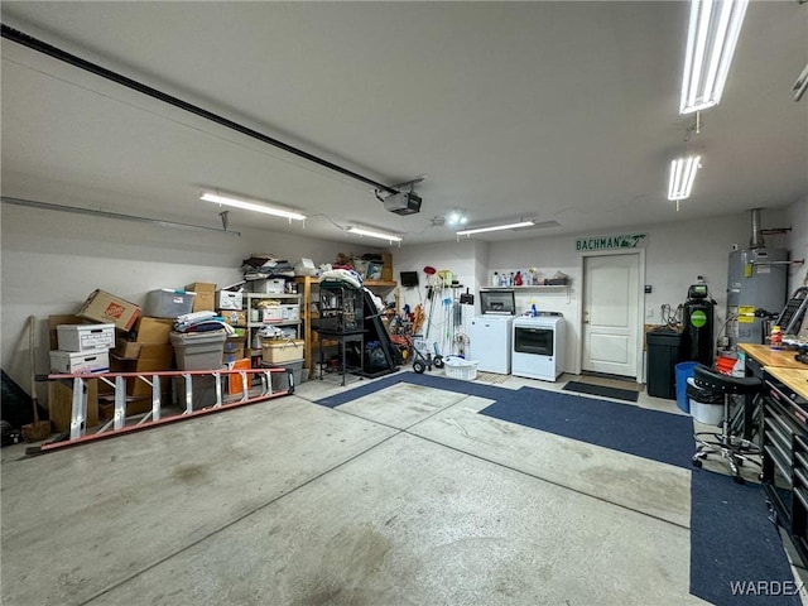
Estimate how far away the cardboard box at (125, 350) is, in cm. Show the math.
Edge pixels: (113, 349), (139, 354)
Real size ≈ 32.7 cm
Size in pixels = √((139 - 113)² + (354 - 349)²) = 26 px
Focal length ≈ 310 px
Distance = focal length · real size / size in pixels = 310 · 32.7 / 26 = 389.9 cm
